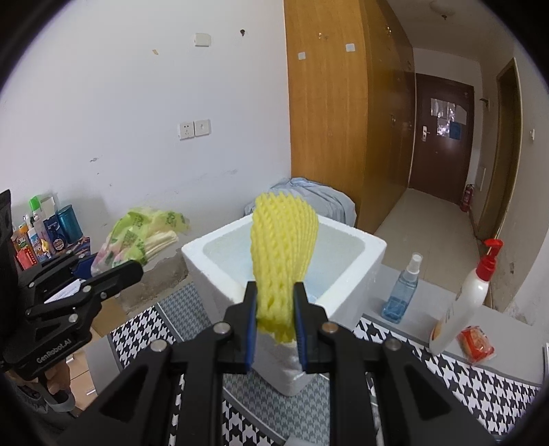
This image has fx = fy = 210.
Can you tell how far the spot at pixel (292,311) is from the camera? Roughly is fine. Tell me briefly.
The estimated depth of the spot at pixel (292,311) from the camera is 10 centimeters.

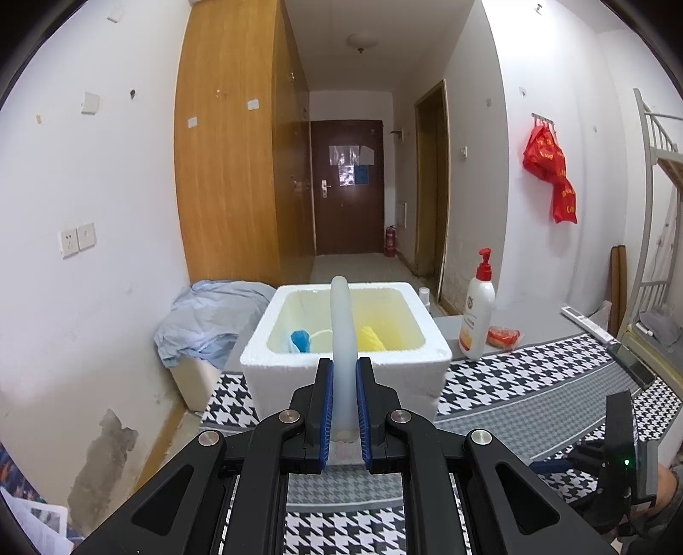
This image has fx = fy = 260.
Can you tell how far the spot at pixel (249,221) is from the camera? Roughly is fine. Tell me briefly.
The estimated depth of the spot at pixel (249,221) from the camera is 130 centimeters.

